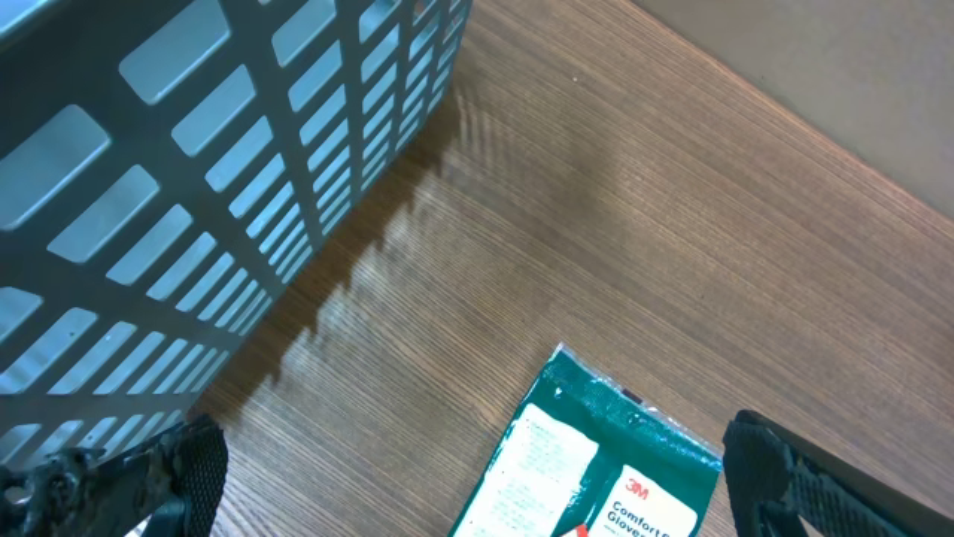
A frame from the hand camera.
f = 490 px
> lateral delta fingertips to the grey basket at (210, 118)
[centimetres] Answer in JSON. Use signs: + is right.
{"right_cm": -7.1}
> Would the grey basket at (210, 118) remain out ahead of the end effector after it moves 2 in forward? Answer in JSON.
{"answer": true}
